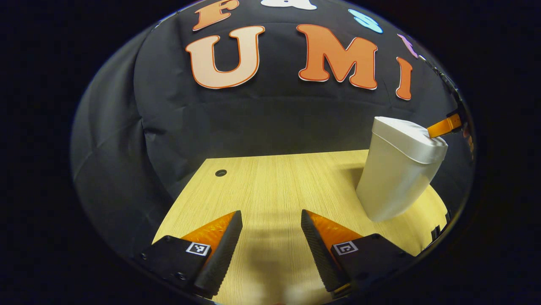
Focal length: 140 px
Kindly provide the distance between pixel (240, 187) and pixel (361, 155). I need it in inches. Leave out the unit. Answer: 23.0
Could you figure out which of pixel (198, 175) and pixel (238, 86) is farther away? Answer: pixel (198, 175)
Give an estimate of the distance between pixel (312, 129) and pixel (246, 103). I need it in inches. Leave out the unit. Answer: 11.9
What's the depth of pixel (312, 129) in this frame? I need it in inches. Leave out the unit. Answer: 22.0
